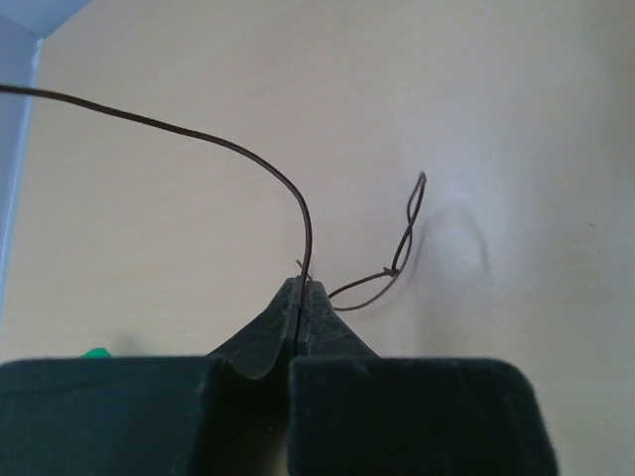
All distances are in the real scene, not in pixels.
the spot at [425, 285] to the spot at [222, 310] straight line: 159 millimetres
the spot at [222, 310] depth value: 300 millimetres
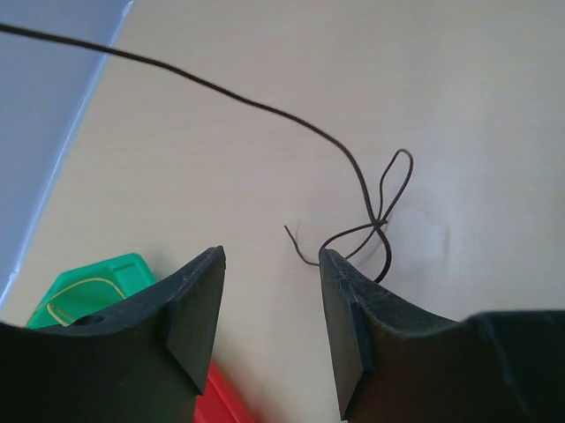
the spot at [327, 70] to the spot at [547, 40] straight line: 168 millimetres
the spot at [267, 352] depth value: 259 millimetres
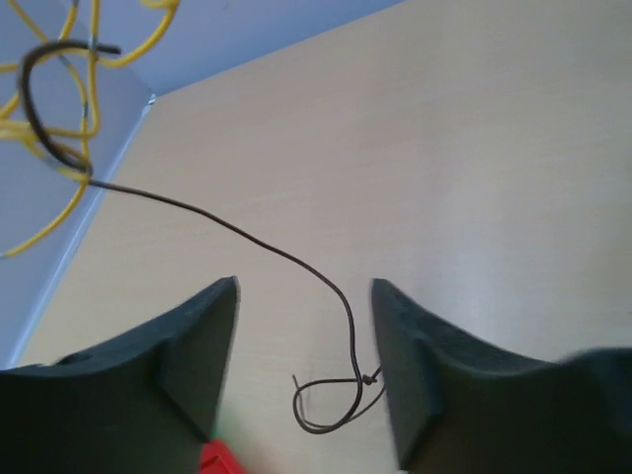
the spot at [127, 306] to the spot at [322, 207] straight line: 265 millimetres
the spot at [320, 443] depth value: 269 millimetres
